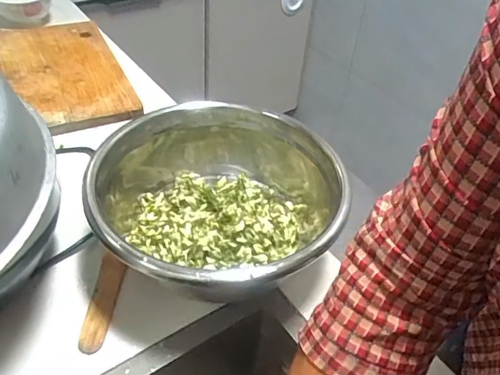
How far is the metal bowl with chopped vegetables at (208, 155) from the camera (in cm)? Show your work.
Edges: (82, 202), (351, 202)
True size ~ 30.2 cm
Size in pixels = 351 - 82 = 269 px
Focal length ~ 450 px
Distance from the camera = focal length * true size / size in pixels = 450 * 30.2 / 269 = 50.5 cm
